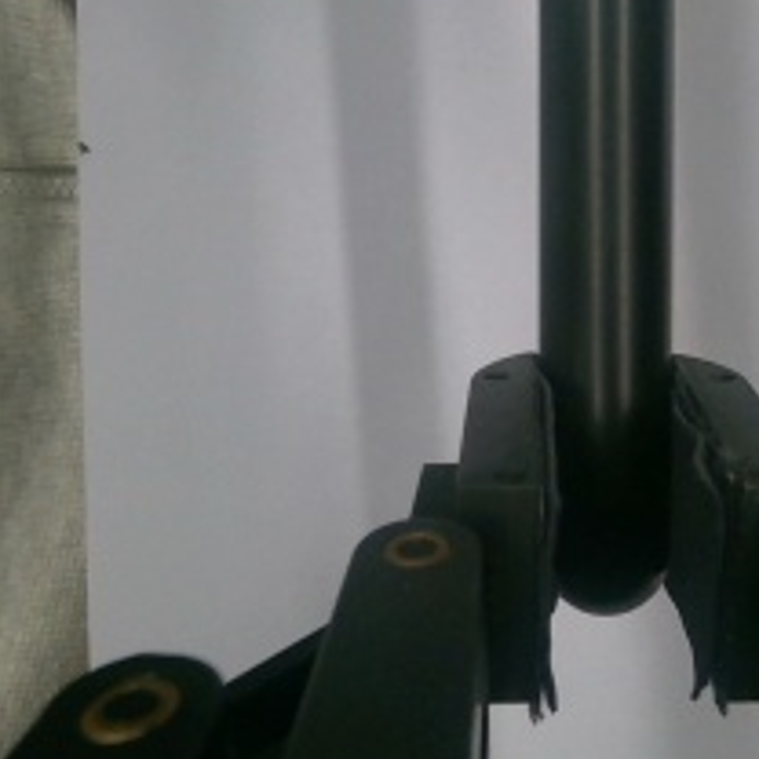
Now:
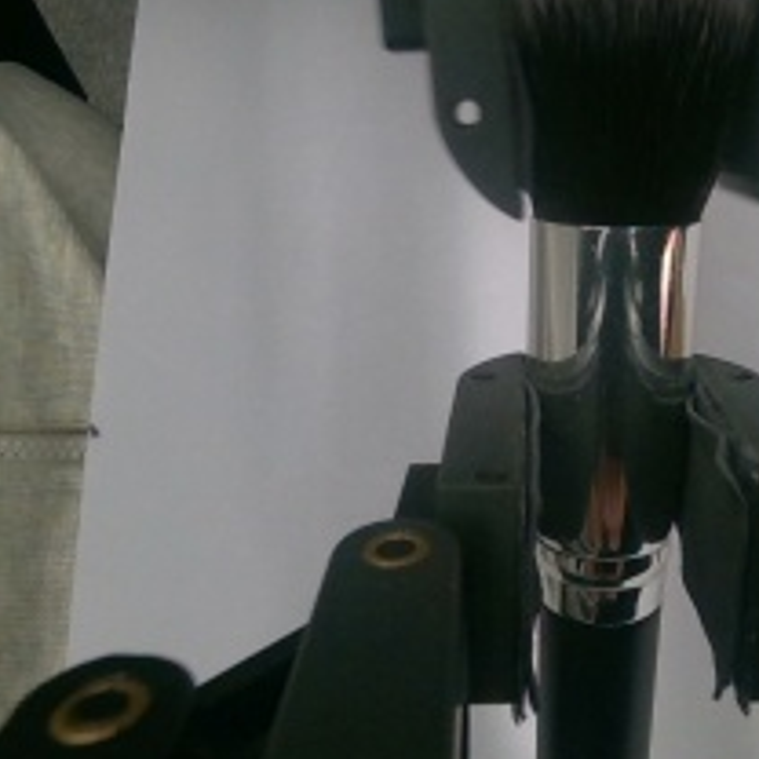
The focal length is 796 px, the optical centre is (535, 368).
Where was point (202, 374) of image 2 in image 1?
[183, 81]
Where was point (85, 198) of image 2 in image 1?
out of view
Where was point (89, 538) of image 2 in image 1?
[88, 242]
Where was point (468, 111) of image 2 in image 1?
moved
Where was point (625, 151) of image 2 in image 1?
moved
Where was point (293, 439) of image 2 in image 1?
[280, 141]
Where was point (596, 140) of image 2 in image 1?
moved
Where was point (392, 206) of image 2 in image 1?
out of view
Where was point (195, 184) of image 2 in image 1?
out of view
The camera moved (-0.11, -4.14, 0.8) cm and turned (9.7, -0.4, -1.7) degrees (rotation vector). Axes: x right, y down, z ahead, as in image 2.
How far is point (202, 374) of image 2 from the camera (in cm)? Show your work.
Match in image 1: (183, 81)
Lens distortion: small
Without the rotation = (183, 81) rotated by (-9.7, 0.4, 1.7) degrees = (212, 217)
Parallax in y = 217 - 374 = -157 px
Pixels from centre = 217 - 368 = -151 px
Depth = (focal length × move down - pixels from centre × move ahead) / parallax = (796 × (-4.14) - (-151) × 0.8) / (-157) = (-3295.44 - (-120.8)) / (-157) = -3174.64 / (-157) = 20.2 cm
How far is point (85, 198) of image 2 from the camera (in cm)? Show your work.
Match in image 1: out of view, so can't triangulate
Depth by eye ≈ 27.1 cm
